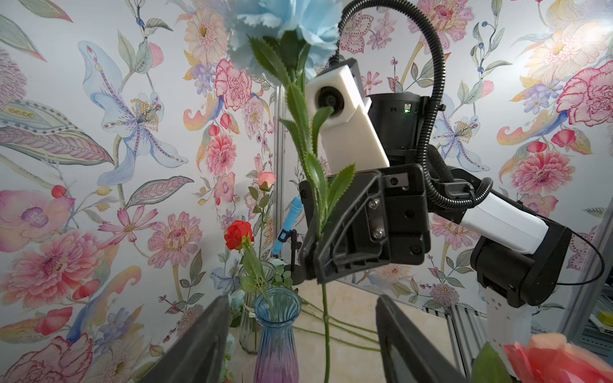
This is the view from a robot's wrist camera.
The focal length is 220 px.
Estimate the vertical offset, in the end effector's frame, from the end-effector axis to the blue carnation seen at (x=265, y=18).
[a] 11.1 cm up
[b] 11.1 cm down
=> a
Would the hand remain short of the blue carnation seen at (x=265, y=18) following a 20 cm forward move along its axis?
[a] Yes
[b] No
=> b
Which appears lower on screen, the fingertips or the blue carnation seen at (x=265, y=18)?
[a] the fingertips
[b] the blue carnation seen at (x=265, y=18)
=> a
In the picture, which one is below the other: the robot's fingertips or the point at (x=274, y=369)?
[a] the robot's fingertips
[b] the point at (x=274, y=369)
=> b
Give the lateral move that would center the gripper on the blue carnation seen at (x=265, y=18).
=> 2.0 cm left.
